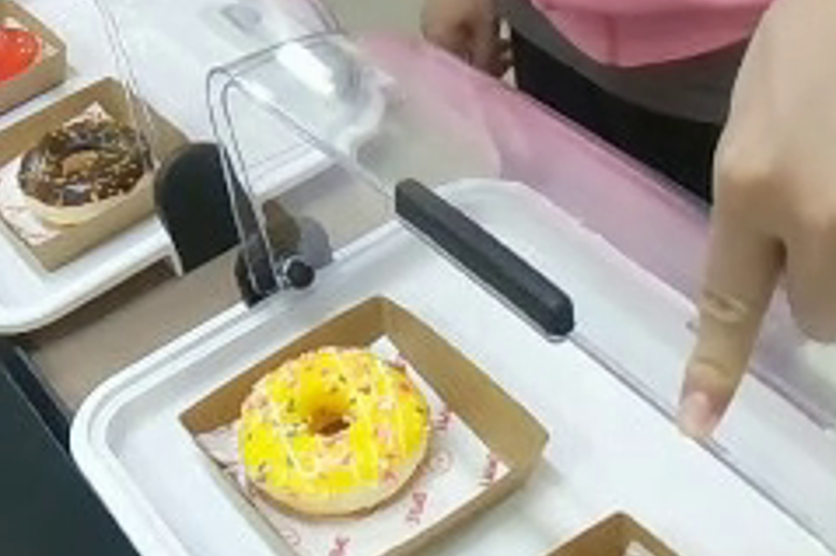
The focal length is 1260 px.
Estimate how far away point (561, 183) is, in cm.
50.9
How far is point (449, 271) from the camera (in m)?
0.700
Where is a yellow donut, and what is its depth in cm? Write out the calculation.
Position in the image: (330, 435)
Edges: (239, 433), (428, 433)
Size in pixels = 428 − 239 = 189 px
Actual size ≈ 9.2 cm
Distance = focal length × actual size ÷ size in pixels = 1260 × 9.2 ÷ 189 = 61.3 cm
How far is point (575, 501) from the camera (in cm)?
58.0
